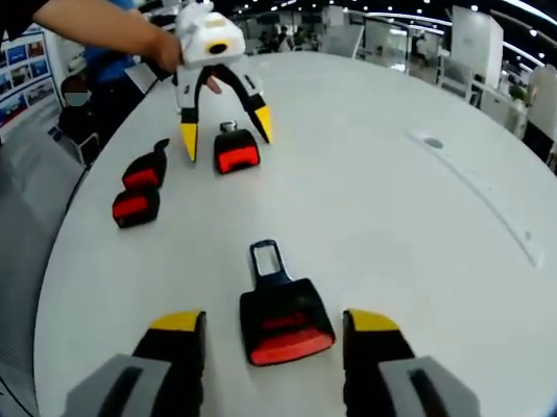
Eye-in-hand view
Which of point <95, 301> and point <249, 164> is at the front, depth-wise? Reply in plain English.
Between point <95, 301> and point <249, 164>, the lens is nearest to point <95, 301>.
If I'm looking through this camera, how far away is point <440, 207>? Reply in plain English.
The camera sees point <440, 207> at a depth of 18.7 cm.
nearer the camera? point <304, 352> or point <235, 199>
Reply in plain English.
Of point <304, 352> and point <235, 199>, the lower depth value goes to point <304, 352>.
